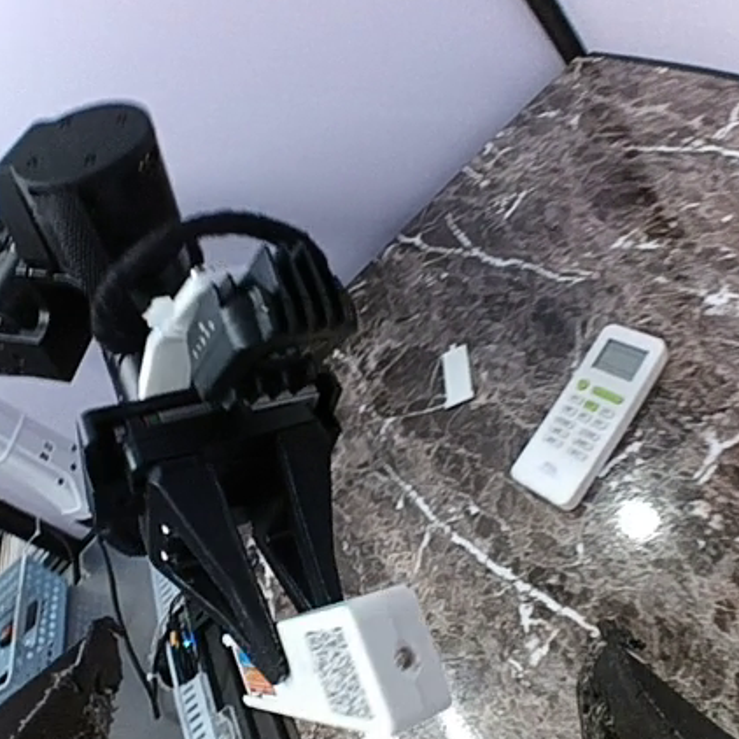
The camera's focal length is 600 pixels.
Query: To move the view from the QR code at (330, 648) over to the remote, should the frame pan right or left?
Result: right
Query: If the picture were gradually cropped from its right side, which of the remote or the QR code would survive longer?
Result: the QR code
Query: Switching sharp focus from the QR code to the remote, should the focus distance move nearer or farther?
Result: farther
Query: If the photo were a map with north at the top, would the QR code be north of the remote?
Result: no
